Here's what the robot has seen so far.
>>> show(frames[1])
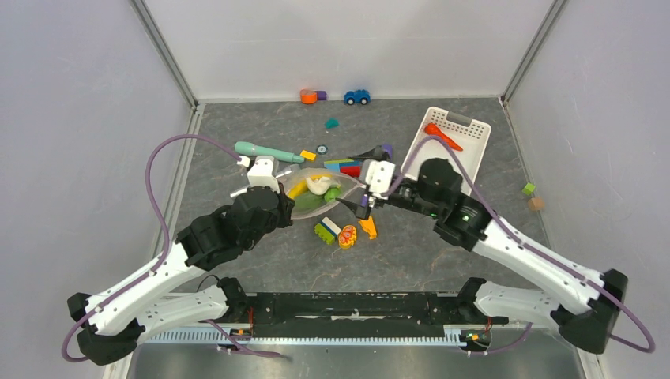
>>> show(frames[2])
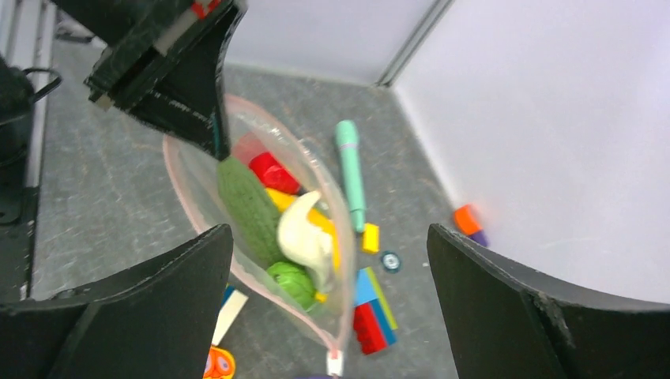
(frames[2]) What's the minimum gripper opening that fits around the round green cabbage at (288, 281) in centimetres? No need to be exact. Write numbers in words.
three centimetres

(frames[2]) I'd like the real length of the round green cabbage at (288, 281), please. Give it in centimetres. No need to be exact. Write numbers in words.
five centimetres

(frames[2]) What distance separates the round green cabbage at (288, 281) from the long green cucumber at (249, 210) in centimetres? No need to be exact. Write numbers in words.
seven centimetres

